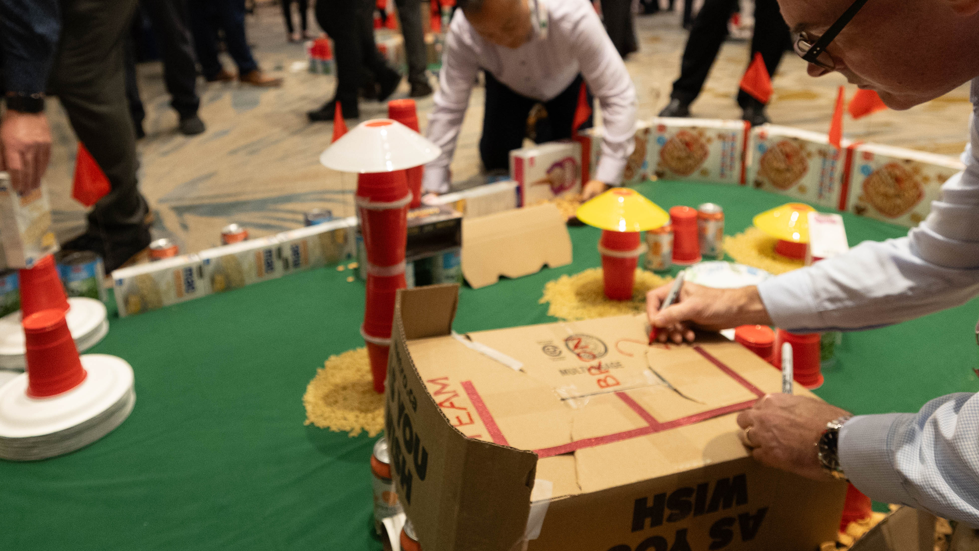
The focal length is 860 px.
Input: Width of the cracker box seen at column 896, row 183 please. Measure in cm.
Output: approx. 21 centimeters
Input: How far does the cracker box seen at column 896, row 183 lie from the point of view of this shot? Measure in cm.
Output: approx. 162 centimeters
